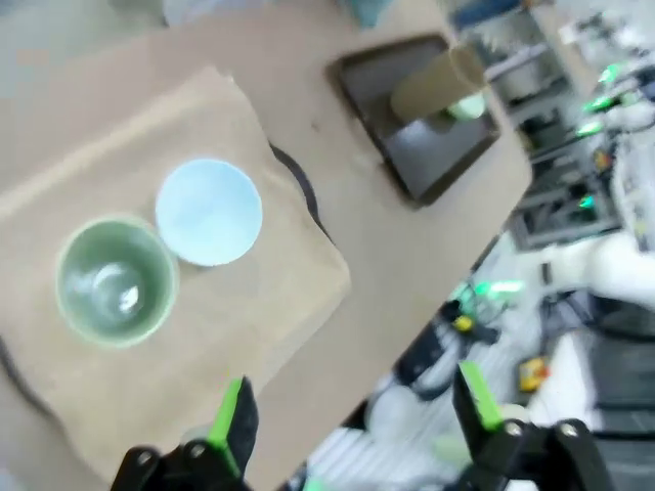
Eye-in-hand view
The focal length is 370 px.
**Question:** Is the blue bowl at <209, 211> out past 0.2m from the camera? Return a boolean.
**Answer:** true

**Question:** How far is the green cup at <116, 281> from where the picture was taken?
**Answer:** 34.6cm

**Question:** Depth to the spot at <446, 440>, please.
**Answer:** 73.1cm

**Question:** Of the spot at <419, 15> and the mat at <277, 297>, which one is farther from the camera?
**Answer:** the spot at <419, 15>

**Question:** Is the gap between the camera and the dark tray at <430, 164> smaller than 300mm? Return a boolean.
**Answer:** false

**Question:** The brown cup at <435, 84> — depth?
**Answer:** 51.1cm

